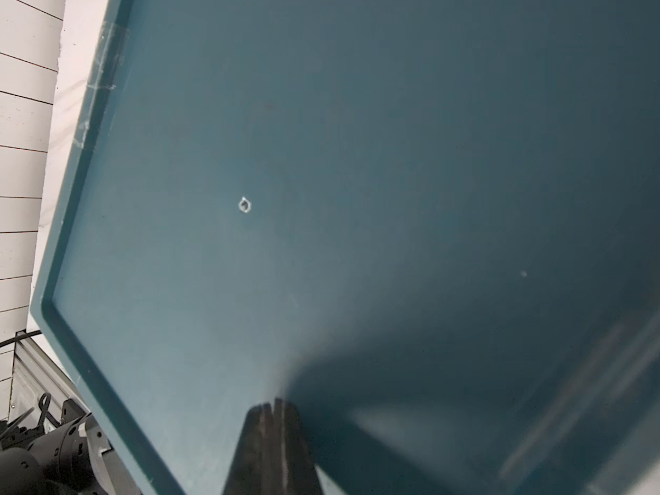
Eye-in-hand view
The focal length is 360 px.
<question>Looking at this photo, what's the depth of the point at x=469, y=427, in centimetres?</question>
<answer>7.8 centimetres</answer>
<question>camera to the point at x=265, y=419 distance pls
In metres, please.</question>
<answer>0.087 metres</answer>
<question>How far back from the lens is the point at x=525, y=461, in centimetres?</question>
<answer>7.4 centimetres</answer>
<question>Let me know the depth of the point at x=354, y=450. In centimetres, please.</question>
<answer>8.7 centimetres</answer>
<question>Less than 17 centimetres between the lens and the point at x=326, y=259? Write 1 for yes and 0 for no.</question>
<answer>1</answer>
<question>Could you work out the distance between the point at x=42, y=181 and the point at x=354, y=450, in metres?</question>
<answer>0.725 metres</answer>
